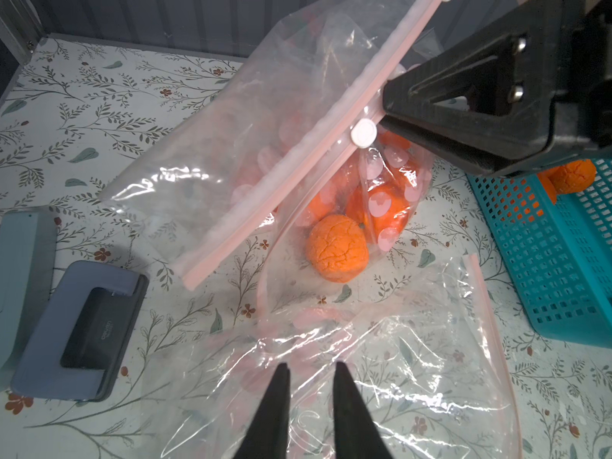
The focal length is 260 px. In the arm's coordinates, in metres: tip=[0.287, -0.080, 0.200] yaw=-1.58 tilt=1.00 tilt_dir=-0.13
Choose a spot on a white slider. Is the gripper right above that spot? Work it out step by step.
White slider: pixel (364, 133)
Going straight down, the gripper lands at: (274, 382)
Offset right in the image ≈ 0.028 m
Offset up in the image ≈ 0.108 m
Image right, in the arm's axes = (cos(yaw), sin(yaw)) = (cos(-1.58), sin(-1.58)) = (-0.009, -1.000)
Image up, in the arm's axes = (-sin(yaw), cos(yaw)) = (1.000, -0.009)
Move = offset right * image right + offset up * image up = 0.028 * (-0.009, -1.000) + 0.108 * (1.000, -0.009) = (0.108, -0.029) m
New position = tip + move = (0.287, -0.080) + (0.108, -0.029) = (0.395, -0.109) m
Length of the move = sqrt(0.108^2 + (-0.029)^2) = 0.112 m
Lined up (within 0.02 m)? 0.112 >= 0.02, so no
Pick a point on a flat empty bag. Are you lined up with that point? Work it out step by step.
Flat empty bag: pixel (399, 358)
Going straight down, the gripper lands at: (274, 382)
Offset right in the image ≈ 0.136 m
Offset up in the image ≈ 0.021 m
Image right, in the arm's axes = (cos(yaw), sin(yaw)) = (cos(-1.58), sin(-1.58)) = (-0.009, -1.000)
Image up, in the arm's axes = (-sin(yaw), cos(yaw)) = (1.000, -0.009)
Move = offset right * image right + offset up * image up = 0.136 * (-0.009, -1.000) + 0.021 * (1.000, -0.009) = (0.020, -0.136) m
New position = tip + move = (0.287, -0.080) + (0.020, -0.136) = (0.307, -0.216) m
Length of the move = sqrt(0.020^2 + (-0.136)^2) = 0.137 m
Lined up (within 0.02 m)? 0.137 >= 0.02, so no
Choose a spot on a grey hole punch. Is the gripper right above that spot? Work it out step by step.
Grey hole punch: pixel (82, 331)
Going straight down, the gripper lands at: (274, 382)
Offset right in the image ≈ -0.172 m
Offset up in the image ≈ 0.036 m
Image right, in the arm's axes = (cos(yaw), sin(yaw)) = (cos(-1.58), sin(-1.58)) = (-0.009, -1.000)
Image up, in the arm's axes = (-sin(yaw), cos(yaw)) = (1.000, -0.009)
Move = offset right * image right + offset up * image up = -0.172 * (-0.009, -1.000) + 0.036 * (1.000, -0.009) = (0.038, 0.172) m
New position = tip + move = (0.287, -0.080) + (0.038, 0.172) = (0.325, 0.092) m
Length of the move = sqrt(0.038^2 + 0.172^2) = 0.176 m
Lined up (within 0.02 m)? 0.176 >= 0.02, so no
